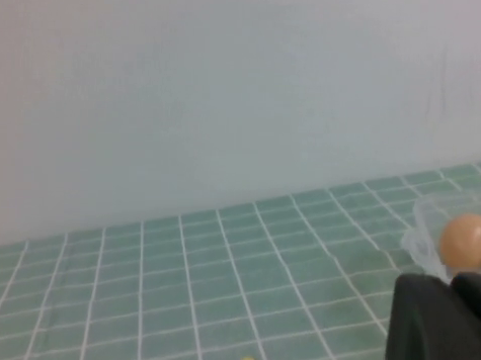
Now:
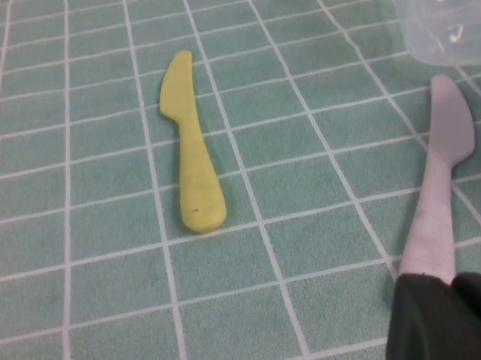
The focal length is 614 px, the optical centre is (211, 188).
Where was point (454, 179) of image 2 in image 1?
out of view
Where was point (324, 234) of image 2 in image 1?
out of view
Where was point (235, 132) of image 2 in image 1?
out of view
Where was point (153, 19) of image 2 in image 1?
[218, 323]
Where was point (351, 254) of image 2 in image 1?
out of view
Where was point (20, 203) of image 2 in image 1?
out of view
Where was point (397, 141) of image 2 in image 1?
out of view
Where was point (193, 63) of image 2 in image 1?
out of view
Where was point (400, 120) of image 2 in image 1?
out of view
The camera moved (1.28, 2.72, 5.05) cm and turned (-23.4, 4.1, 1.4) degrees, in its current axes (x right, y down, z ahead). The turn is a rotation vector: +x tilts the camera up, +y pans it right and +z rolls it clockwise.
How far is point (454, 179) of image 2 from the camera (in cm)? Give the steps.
Match in image 1: out of view, so can't triangulate
Depth ≈ 29.6 cm
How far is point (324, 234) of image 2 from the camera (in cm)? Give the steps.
Match in image 1: out of view, so can't triangulate
Depth ≈ 28.2 cm
